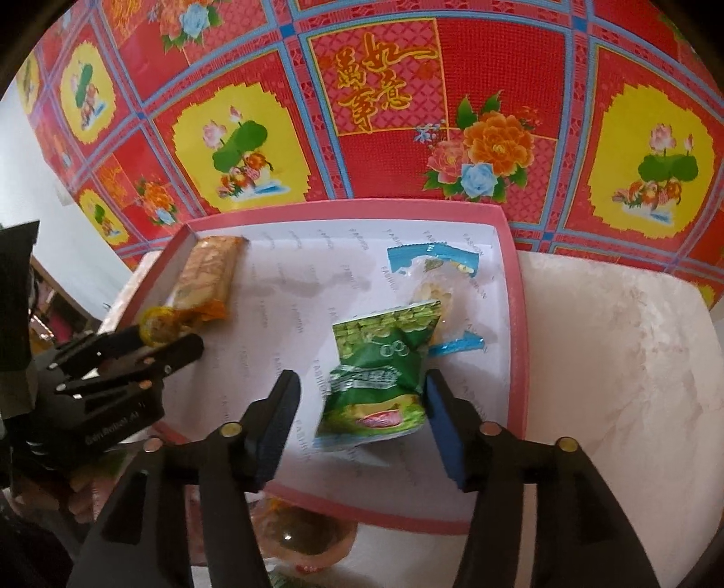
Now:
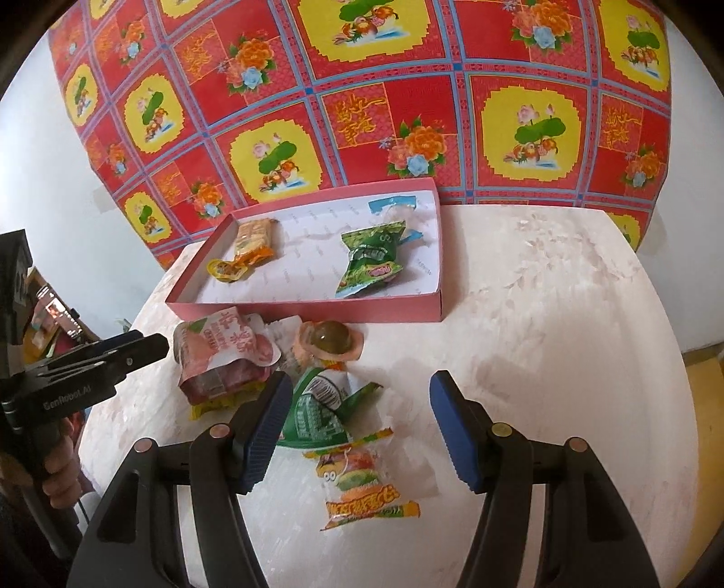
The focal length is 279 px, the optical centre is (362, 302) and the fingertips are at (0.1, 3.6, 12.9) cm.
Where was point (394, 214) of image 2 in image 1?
[430, 280]
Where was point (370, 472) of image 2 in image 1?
out of view
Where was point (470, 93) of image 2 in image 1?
[593, 77]
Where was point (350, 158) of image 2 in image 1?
[360, 153]
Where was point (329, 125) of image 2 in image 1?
[322, 91]
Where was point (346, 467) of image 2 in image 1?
out of view
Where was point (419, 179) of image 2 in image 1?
[477, 205]
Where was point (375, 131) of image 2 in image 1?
[411, 110]
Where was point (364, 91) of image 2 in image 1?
[394, 32]
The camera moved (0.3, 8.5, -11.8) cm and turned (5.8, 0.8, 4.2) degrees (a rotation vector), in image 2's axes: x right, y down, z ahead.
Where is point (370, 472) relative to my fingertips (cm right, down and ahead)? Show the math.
In image 1: out of view, so can't triangulate
Depth by eye ≈ 12.3 cm
Right of the camera ≈ 0.4 cm
Down from the camera ≈ 8.6 cm
From the fingertips = (right, down, depth) - fingertips = (0.4, 8.6, 12.3) - (0.1, 3.6, 12.9) = (0.3, 5.0, -0.6) cm
Between the fingers? no
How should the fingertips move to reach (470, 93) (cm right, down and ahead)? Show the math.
In image 1: (593, 77)
Lens distortion: too large to triangulate
Depth by eye ≈ 19.5 cm
Right of the camera ≈ 10.3 cm
Down from the camera ≈ -19.9 cm
From the fingertips = (right, down, depth) - fingertips = (10.3, -19.9, 19.5) - (0.1, 3.6, 12.9) = (10.2, -23.5, 6.6) cm
Between the fingers? no
